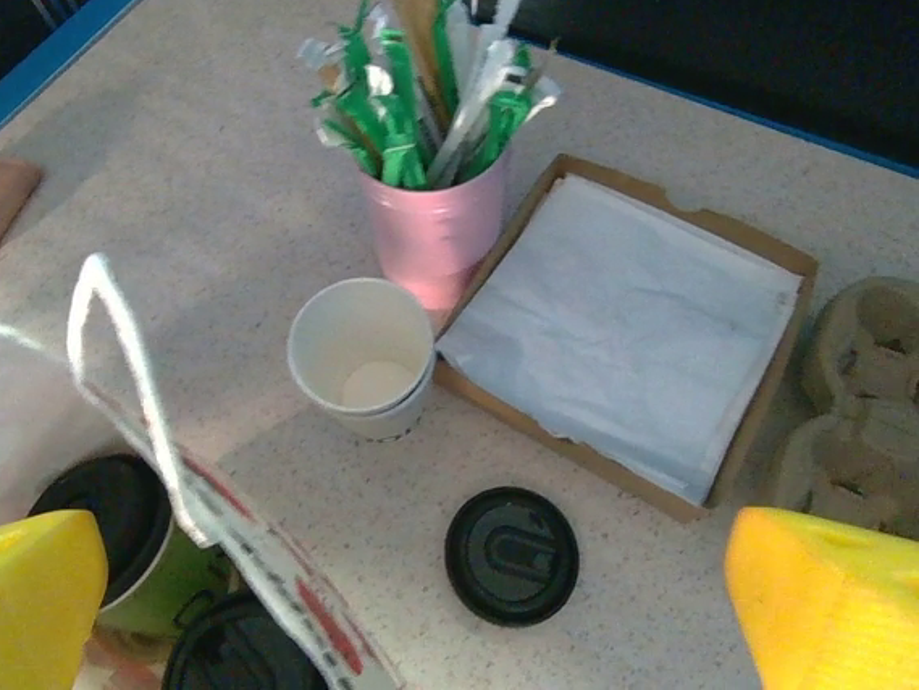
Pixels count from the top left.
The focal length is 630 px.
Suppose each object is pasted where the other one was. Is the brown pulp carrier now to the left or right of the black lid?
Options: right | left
left
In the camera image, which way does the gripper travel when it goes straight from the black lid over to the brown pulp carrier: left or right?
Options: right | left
right
